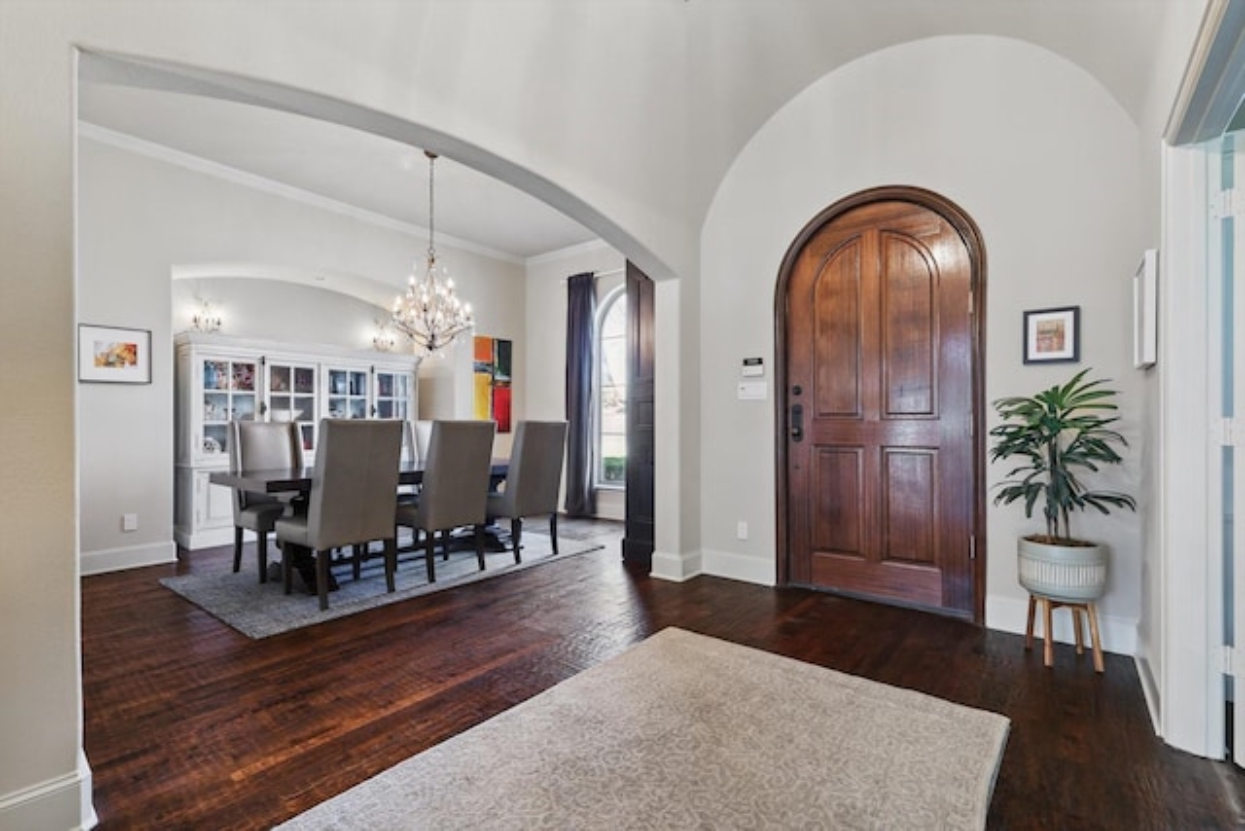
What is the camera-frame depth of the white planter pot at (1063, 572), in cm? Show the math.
Edges: (1017, 568), (1108, 568)
Physical size across the line of sight ≈ 38.7 cm
Size in the image = 1108 - 1017 = 91 px
Focal length ≈ 600 px
Distance from the camera = focal length * physical size / size in the image = 600 * 38.7 / 91 = 255.2 cm
